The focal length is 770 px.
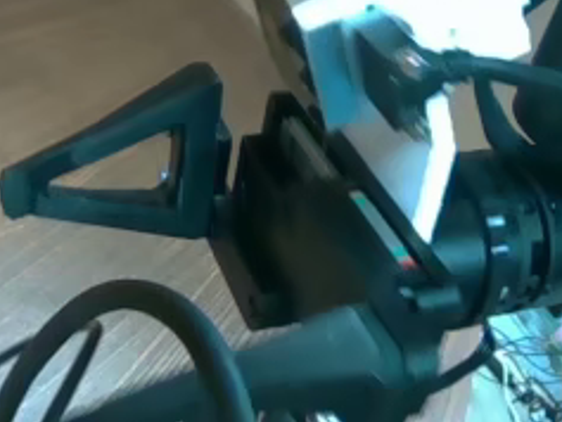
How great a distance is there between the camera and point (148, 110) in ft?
0.792

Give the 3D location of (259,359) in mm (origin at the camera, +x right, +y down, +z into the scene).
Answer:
(-5, 32, 170)

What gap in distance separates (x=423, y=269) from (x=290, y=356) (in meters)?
0.044

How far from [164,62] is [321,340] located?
0.607 meters

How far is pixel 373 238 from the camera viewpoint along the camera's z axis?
19.7cm

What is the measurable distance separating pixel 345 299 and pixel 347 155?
0.130 feet

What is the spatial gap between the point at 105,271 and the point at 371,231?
0.378 meters

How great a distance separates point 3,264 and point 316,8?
373 millimetres

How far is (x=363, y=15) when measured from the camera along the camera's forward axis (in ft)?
0.582

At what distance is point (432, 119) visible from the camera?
188mm

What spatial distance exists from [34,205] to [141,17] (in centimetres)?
55.3

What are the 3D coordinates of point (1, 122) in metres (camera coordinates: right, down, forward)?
(-0.205, -0.065, 0.553)

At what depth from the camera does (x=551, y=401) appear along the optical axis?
2.631 meters

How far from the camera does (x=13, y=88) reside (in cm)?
57.9

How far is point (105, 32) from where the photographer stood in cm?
70.5

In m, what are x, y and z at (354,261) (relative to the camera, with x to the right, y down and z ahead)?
(0.018, 0.013, 0.196)

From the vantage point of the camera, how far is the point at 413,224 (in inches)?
7.76

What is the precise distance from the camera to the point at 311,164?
22.3 cm
